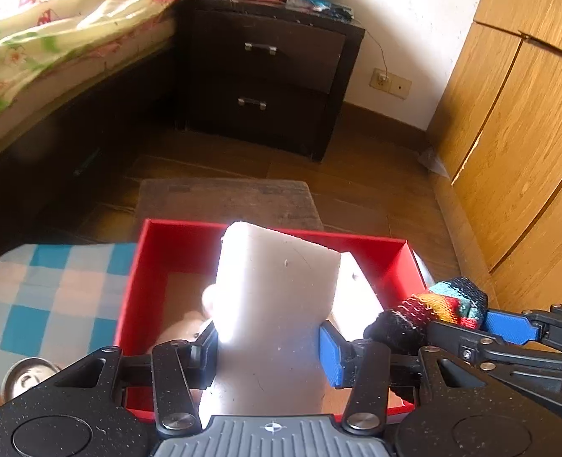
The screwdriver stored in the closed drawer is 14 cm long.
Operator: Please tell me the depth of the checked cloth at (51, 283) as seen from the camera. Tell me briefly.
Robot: About 27.4cm from the camera.
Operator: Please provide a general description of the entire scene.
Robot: A black gripper with blue pads holds a white object above an open red container. A blue and white checked cloth lies to the left, and a crumpled multicoloured fabric is near the right side of the gripper. The background shows a bed, a dark chest of drawers, a tiled floor and wooden cabinet doors.
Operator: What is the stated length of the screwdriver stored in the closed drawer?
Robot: The screwdriver is stated to be 14 cm long.
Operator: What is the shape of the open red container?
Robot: Roughly rectangular.
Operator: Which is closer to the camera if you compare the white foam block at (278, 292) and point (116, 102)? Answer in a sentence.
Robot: The nearer one is the white foam block at (278, 292).
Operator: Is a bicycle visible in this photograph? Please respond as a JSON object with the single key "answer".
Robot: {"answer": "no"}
